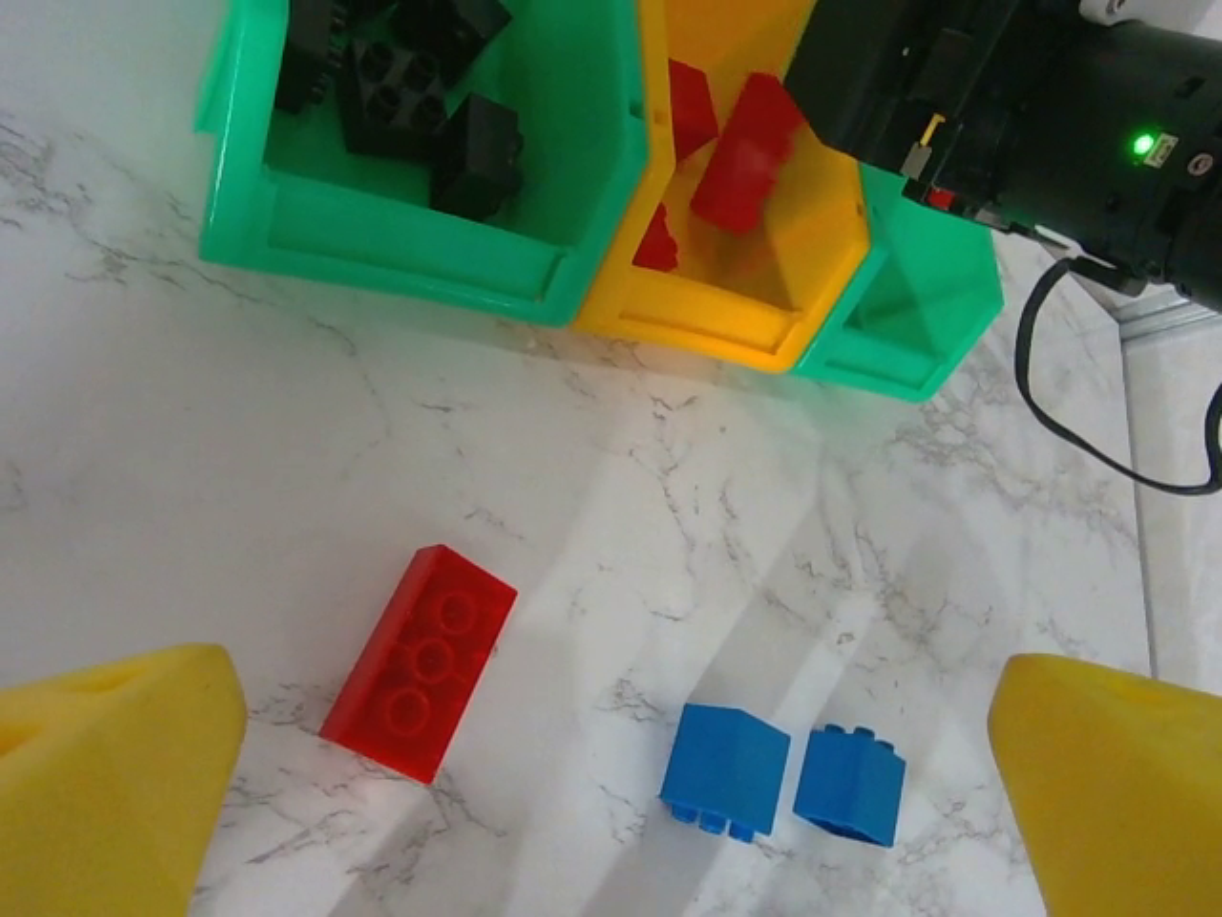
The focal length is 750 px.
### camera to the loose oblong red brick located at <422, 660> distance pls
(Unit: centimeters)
22.5 centimeters

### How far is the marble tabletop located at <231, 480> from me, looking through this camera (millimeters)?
220 millimeters

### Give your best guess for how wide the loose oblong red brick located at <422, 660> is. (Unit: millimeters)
36 millimeters

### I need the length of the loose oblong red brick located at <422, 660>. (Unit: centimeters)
6.3 centimeters

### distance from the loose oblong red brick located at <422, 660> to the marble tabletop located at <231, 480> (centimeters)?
7.8 centimeters

